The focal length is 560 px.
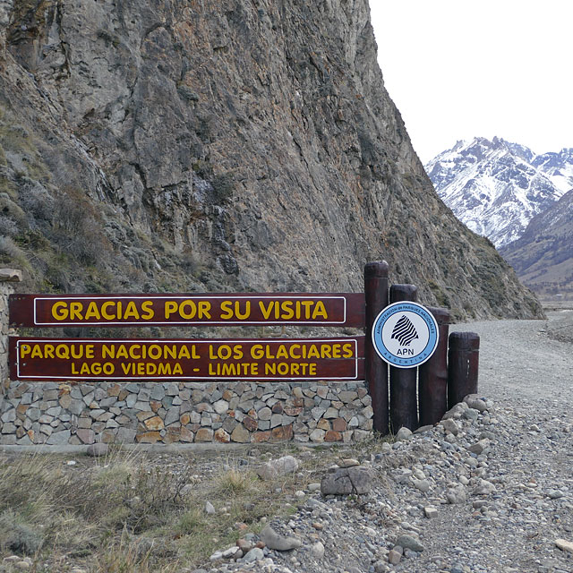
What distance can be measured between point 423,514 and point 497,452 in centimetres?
175

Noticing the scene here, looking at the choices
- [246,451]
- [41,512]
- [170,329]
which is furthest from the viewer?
[170,329]

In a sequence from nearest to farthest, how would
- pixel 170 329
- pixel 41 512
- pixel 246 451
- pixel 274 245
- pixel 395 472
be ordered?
pixel 41 512 < pixel 395 472 < pixel 246 451 < pixel 170 329 < pixel 274 245

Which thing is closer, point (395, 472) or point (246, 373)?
point (395, 472)

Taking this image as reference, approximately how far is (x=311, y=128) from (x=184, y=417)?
26.9m

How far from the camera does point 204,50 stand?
24.3 metres

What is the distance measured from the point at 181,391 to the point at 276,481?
7.52 ft

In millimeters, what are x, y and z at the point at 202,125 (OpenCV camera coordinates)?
(-3471, -6663, 23172)

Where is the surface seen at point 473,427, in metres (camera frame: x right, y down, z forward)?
(2.26, 1.71, 6.77)

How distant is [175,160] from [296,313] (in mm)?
15600

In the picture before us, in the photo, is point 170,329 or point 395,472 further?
point 170,329

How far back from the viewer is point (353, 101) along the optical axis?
38.2 meters

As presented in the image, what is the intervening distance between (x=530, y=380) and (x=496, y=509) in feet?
25.7

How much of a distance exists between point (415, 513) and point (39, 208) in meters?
11.7

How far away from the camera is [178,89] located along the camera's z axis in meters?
22.9

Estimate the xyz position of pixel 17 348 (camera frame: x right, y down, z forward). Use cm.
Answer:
(-362, 84, 751)

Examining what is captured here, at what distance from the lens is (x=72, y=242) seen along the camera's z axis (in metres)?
13.2

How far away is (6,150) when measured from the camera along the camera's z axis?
48.4ft

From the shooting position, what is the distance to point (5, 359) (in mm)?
7469

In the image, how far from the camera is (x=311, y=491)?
521 cm

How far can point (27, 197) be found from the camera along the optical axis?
13.5m

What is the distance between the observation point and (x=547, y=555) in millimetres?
4074
